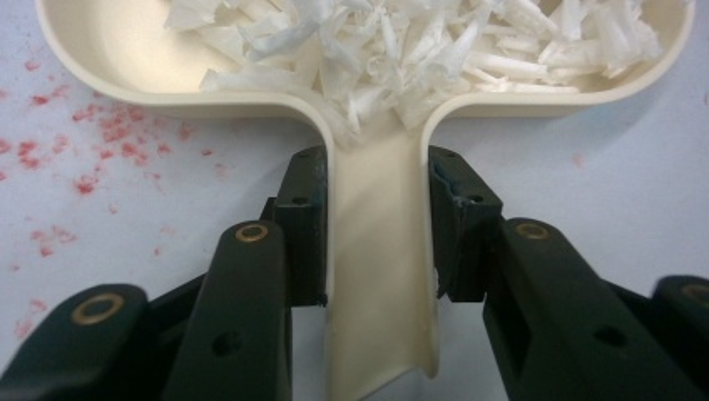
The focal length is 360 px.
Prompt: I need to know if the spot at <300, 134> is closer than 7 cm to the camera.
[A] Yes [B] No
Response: B

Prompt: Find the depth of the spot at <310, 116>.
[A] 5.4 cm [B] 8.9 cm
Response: B

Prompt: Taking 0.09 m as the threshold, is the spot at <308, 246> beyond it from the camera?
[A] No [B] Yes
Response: A

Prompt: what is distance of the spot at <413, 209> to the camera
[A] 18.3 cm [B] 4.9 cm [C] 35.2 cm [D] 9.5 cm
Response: D

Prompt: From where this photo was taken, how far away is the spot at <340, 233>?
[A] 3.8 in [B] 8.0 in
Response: A

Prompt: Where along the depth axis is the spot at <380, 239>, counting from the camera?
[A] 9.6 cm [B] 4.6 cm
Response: A

